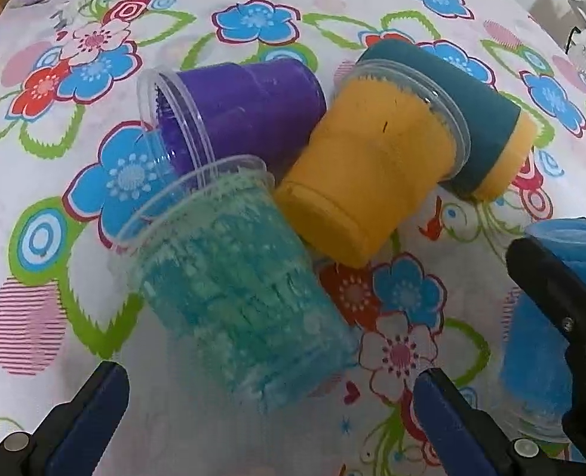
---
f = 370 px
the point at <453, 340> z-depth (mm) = 174
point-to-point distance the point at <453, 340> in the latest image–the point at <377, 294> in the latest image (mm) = 48
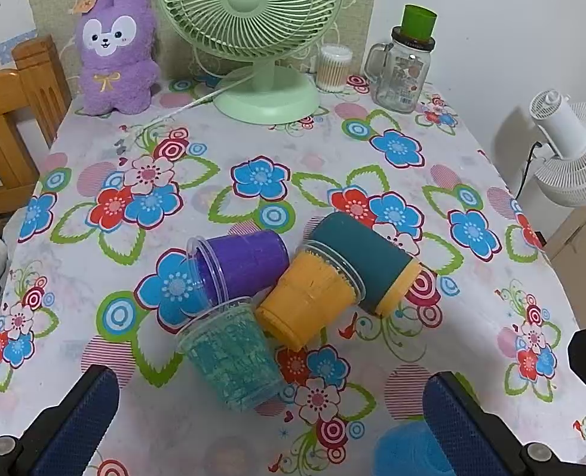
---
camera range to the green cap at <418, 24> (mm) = 478
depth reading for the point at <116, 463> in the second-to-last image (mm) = 136
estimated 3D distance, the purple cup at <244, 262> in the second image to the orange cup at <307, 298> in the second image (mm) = 63
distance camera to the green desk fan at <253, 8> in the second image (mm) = 353
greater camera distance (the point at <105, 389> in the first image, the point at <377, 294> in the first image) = point at <377, 294> in the first image
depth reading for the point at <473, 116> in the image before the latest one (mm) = 173
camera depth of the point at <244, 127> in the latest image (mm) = 533
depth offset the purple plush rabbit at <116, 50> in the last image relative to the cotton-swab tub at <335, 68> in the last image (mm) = -124
